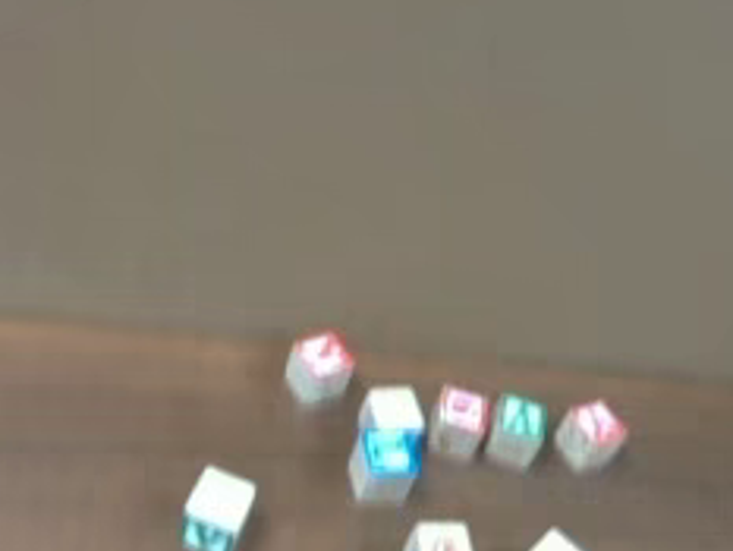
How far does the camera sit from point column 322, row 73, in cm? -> It's 54.2 cm away.
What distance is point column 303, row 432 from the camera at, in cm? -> It's about 63.0 cm away.
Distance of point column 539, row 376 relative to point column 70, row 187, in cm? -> approx 34.6 cm
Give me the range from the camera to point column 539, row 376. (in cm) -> 72.5 cm or so.
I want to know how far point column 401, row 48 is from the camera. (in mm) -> I'd estimate 538 mm.
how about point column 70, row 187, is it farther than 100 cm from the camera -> no
